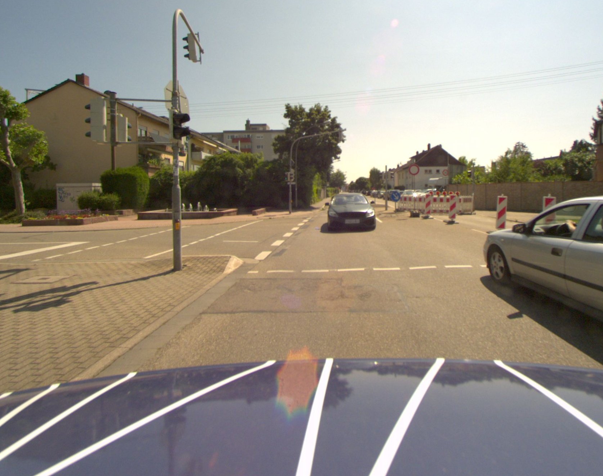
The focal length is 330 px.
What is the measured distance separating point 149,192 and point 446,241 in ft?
85.7

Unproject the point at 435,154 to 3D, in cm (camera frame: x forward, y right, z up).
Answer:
(6164, 2690, 1647)

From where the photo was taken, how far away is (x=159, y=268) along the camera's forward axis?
7.55 metres

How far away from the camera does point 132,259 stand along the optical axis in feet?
31.0

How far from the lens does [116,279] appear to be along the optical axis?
7169mm

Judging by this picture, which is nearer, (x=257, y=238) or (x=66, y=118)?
(x=257, y=238)

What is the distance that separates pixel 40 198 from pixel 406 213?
95.6 feet

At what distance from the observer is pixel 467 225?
14.3 metres

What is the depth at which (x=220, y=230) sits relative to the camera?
15384mm

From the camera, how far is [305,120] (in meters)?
31.2

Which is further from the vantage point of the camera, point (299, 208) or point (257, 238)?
point (299, 208)

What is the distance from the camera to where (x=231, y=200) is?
101 feet

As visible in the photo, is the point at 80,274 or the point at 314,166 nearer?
the point at 80,274

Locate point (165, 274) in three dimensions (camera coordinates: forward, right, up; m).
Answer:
(7.12, -2.73, -0.69)

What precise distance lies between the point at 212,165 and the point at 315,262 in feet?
77.3

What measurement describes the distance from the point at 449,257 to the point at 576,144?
52.6m

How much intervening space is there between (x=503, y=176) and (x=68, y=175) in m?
41.6

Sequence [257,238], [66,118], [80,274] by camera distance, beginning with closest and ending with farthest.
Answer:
[80,274] < [257,238] < [66,118]

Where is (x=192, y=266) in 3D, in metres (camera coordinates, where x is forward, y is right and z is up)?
(7.43, -2.30, -0.58)

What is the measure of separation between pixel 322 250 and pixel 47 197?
28.2 m

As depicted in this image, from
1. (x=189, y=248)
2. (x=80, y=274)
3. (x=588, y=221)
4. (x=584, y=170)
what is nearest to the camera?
(x=588, y=221)

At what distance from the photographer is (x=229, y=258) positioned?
8953mm

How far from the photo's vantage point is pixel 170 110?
6389 mm
